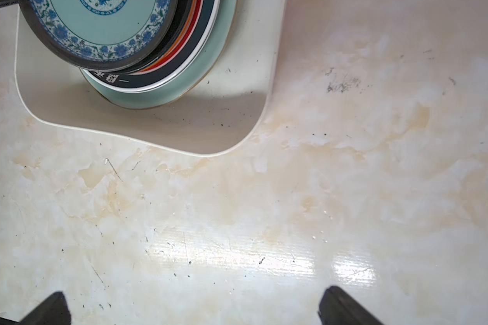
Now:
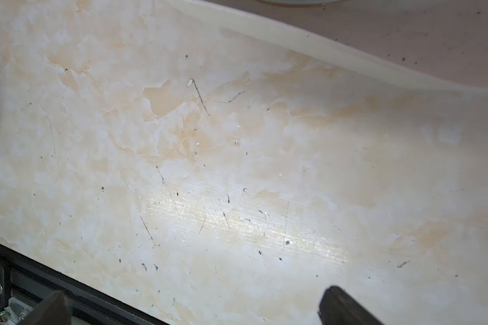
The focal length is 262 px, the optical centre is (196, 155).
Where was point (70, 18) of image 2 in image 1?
[23, 131]
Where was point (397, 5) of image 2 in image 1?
[210, 94]
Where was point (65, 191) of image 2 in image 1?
[36, 259]
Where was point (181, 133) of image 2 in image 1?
[107, 197]
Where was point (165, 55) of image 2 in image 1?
[87, 146]
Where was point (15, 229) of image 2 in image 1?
[3, 299]
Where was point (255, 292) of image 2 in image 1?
[179, 307]
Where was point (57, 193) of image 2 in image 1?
[31, 261]
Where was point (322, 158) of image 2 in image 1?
[196, 196]
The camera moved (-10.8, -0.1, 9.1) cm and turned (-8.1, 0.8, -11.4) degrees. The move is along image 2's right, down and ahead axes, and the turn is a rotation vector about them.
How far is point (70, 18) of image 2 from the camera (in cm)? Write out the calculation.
Same point in image 1: (23, 131)
Lens distortion: small, but non-square pixels can throw off triangulation
Estimated depth ≈ 26.9 cm
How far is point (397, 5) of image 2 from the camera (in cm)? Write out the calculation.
Same point in image 1: (210, 94)
Lens distortion: small, but non-square pixels can throw off triangulation
Estimated depth ≈ 17.4 cm
